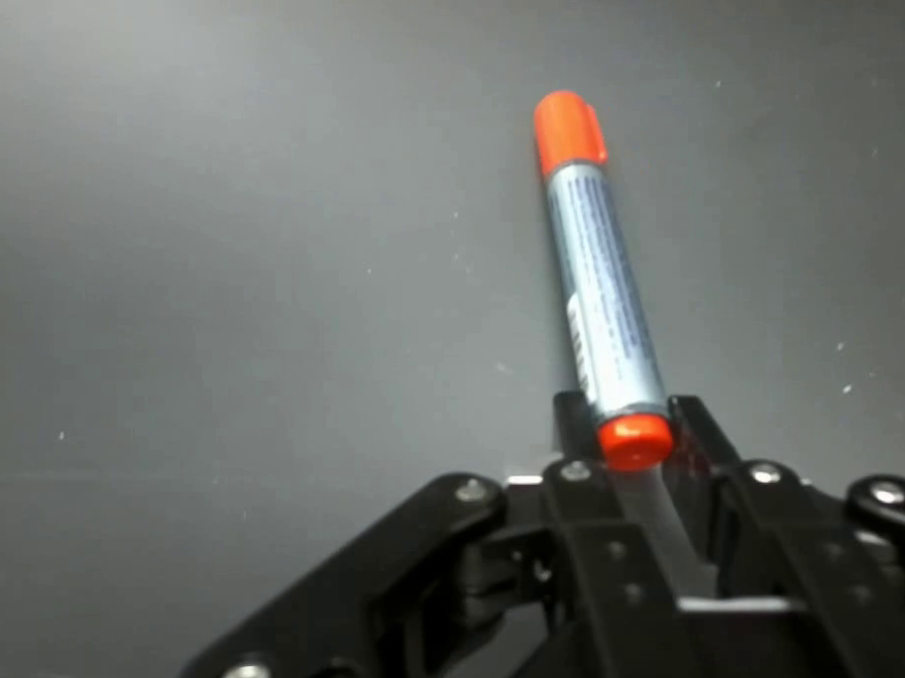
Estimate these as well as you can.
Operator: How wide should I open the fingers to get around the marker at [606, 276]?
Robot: 19 mm
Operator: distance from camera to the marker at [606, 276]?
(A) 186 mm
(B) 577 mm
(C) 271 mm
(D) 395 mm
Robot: A
